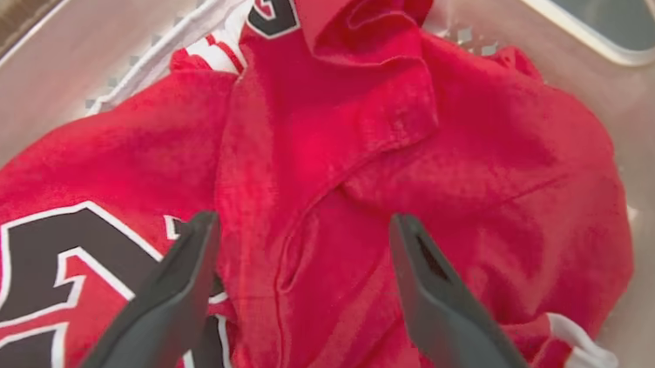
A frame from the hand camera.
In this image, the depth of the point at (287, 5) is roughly 15 cm.
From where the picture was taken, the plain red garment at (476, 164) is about 15 cm away.
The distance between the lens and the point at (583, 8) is 15 cm.
